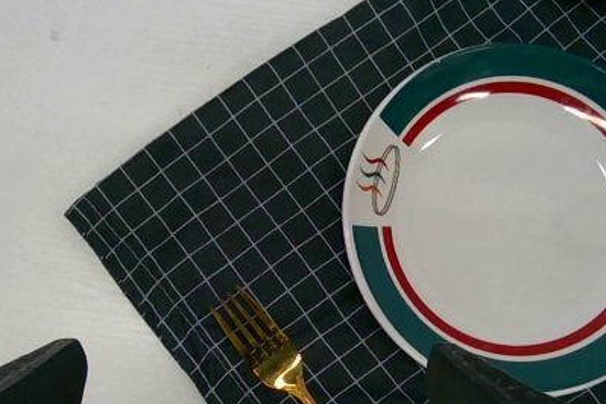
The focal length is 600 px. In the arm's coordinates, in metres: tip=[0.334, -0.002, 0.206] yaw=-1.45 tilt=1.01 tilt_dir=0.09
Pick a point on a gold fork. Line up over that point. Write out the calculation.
Gold fork: at (269, 351)
Going straight down, the gripper lands at: (252, 359)
Gap right in the picture ≈ 0.010 m
Gap up in the picture ≈ 0.004 m
Picture right, in the arm's axes = (cos(yaw), sin(yaw)) = (cos(-1.45), sin(-1.45)) = (0.121, -0.993)
Picture up, in the arm's axes = (-sin(yaw), cos(yaw)) = (0.993, 0.121)
Move = gap right × picture right + gap up × picture up = 0.010 × (0.121, -0.993) + 0.004 × (0.993, 0.121) = (0.005, -0.009) m
New position = tip + move = (0.334, -0.002) + (0.005, -0.009) = (0.339, -0.011) m
Length of the move = √(0.005² + (-0.009)²) = 0.010 m
Already lined up (within 0.02 m)? 0.010 < 0.02, so yes
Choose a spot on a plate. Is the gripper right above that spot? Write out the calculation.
Plate: at (518, 204)
Going straight down, the gripper lands at: (252, 359)
Gap right in the picture ≈ 0.154 m
Gap up in the picture ≈ 0.089 m
Picture right, in the arm's axes = (cos(yaw), sin(yaw)) = (cos(-1.45), sin(-1.45)) = (0.121, -0.993)
Picture up, in the arm's axes = (-sin(yaw), cos(yaw)) = (0.993, 0.121)
Move = gap right × picture right + gap up × picture up = 0.154 × (0.121, -0.993) + 0.089 × (0.993, 0.121) = (0.107, -0.142) m
New position = tip + move = (0.334, -0.002) + (0.107, -0.142) = (0.441, -0.144) m
Length of the move = √(0.107² + (-0.142)²) = 0.178 m
Lined up (within 0.02 m)? 0.178 ≥ 0.02, so no
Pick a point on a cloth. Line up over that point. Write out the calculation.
Cloth: at (228, 201)
Going straight down, the gripper lands at: (252, 359)
Gap right in the picture ≈ -0.014 m
Gap up in the picture ≈ 0.090 m
Picture right, in the arm's axes = (cos(yaw), sin(yaw)) = (cos(-1.45), sin(-1.45)) = (0.121, -0.993)
Picture up, in the arm's axes = (-sin(yaw), cos(yaw)) = (0.993, 0.121)
Move = gap right × picture right + gap up × picture up = -0.014 × (0.121, -0.993) + 0.090 × (0.993, 0.121) = (0.088, 0.025) m
New position = tip + move = (0.334, -0.002) + (0.088, 0.025) = (0.422, 0.023) m
Length of the move = √(0.088² + 0.025²) = 0.091 m
Already lined up (within 0.02 m)? 0.091 ≥ 0.02, so no
